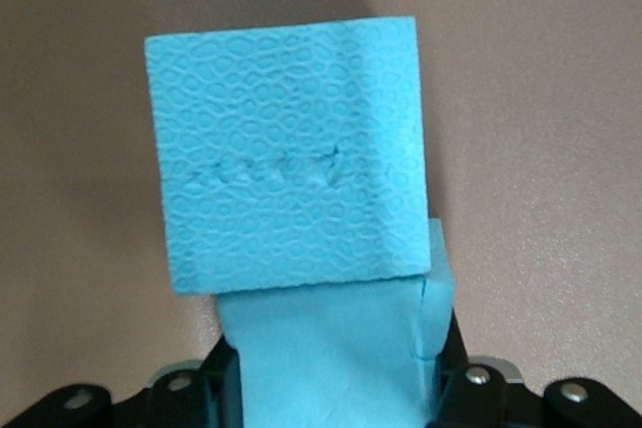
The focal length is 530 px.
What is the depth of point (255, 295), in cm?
12.5
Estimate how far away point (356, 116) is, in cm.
12.0
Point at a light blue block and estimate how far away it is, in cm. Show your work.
Position in the image: (291, 128)
Edges: (159, 166), (421, 145)
Apparent span = sqrt((421 - 159)**2 + (166 - 145)**2) = 263 px
Physical span ~ 6.0 cm
Distance = focal length * physical span / apparent span = 530 * 6.0 / 263 = 12.1 cm
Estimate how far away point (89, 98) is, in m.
0.179
